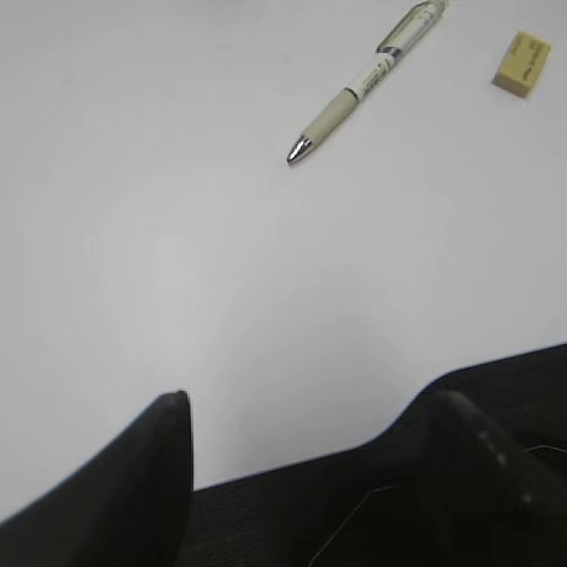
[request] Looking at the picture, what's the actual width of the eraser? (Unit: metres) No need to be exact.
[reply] 0.02 meters
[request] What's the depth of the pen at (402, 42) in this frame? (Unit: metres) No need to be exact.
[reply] 0.35 meters
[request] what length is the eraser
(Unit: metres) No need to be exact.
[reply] 0.03 meters
